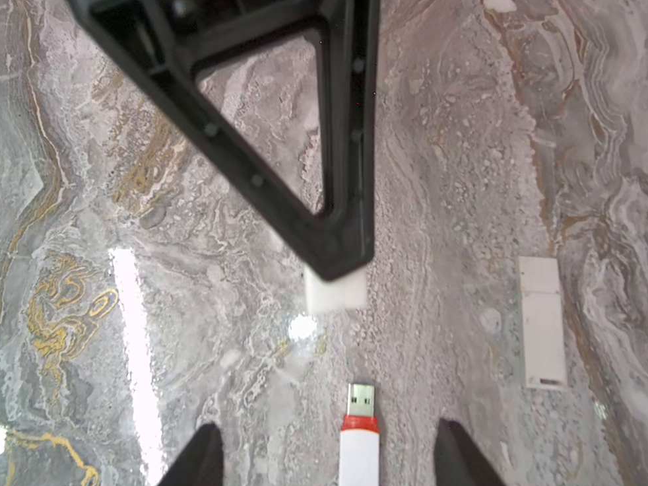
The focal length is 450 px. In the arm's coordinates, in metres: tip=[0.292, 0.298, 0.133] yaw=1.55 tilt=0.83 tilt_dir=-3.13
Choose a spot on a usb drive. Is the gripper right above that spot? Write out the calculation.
Usb drive: pixel (356, 463)
Going straight down, the gripper lands at: (336, 411)
Offset right in the picture: about 0.009 m
Offset up in the picture: about -0.019 m
Picture right, in the arm's axes = (cos(yaw), sin(yaw)) = (cos(1.55), sin(1.55)) = (0.021, 1.000)
Picture up, in the arm's axes = (-sin(yaw), cos(yaw)) = (-1.000, 0.021)
Move = offset right * picture right + offset up * picture up = 0.009 * (0.021, 1.000) + (-0.019) * (-1.000, 0.021) = (0.019, 0.009) m
Target = tip + move = (0.292, 0.298) + (0.019, 0.009) = (0.311, 0.307) m
Length of the move = sqrt(0.019^2 + 0.009^2) = 0.021 m
Lined up (within 0.02 m)? 0.021 >= 0.02, so no
